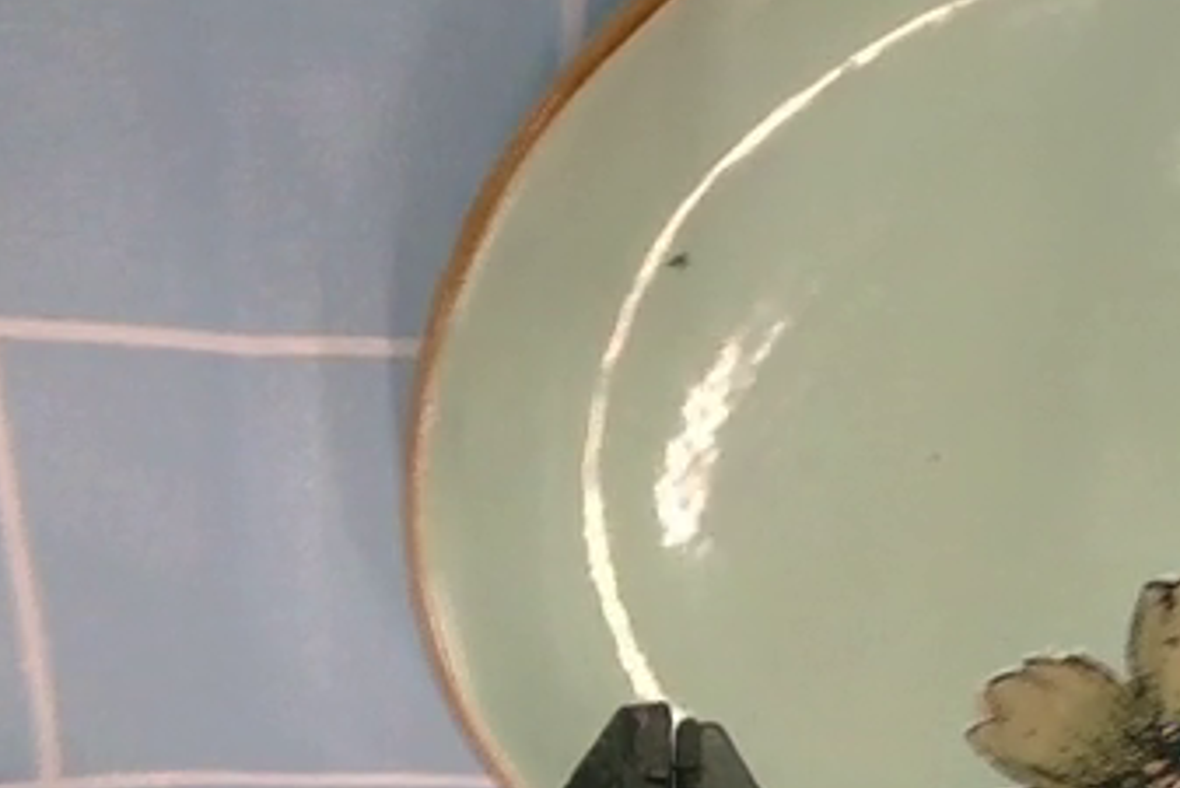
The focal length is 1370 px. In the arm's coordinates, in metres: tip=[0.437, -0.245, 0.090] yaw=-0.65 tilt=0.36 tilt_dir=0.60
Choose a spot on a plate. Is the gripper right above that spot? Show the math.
Plate: at (1118, 341)
Where the gripper would land: (628, 484)
Error right in the image ≈ 0.074 m
Error up in the image ≈ 0.020 m
Image right, in the arm's axes = (cos(yaw), sin(yaw)) = (cos(-0.65), sin(-0.65)) = (0.796, -0.605)
Image up, in the arm's axes = (-sin(yaw), cos(yaw)) = (0.605, 0.796)
Move = error right × image right + error up × image up = 0.074 × (0.796, -0.605) + 0.020 × (0.605, 0.796) = (0.071, -0.029) m
New position = tip + move = (0.437, -0.245) + (0.071, -0.029) = (0.508, -0.274) m
Distance to move = √(0.071² + (-0.029)²) = 0.077 m
Lined up (within 0.02 m)? 0.077 ≥ 0.02, so no
